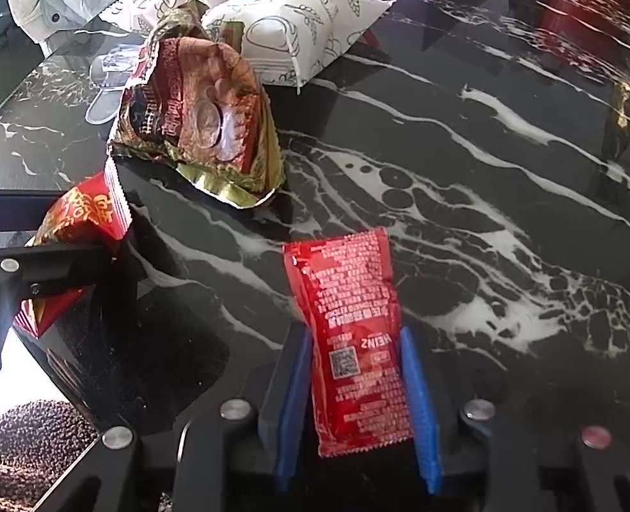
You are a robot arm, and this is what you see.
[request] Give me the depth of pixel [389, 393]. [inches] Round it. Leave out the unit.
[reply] 4
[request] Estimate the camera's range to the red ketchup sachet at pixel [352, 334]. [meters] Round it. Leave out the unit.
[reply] 0.12
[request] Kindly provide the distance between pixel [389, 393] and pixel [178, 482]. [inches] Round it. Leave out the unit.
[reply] 3
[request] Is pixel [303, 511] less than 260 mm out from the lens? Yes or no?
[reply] yes
